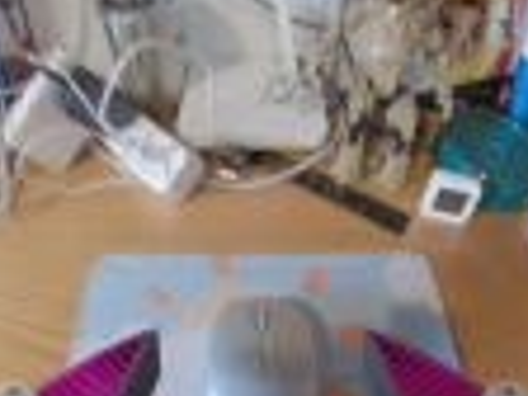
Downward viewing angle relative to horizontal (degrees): 48
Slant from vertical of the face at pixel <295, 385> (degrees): 63
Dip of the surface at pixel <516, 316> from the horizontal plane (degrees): 0
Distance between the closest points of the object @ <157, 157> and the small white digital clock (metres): 0.18
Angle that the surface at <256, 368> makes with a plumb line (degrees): 85
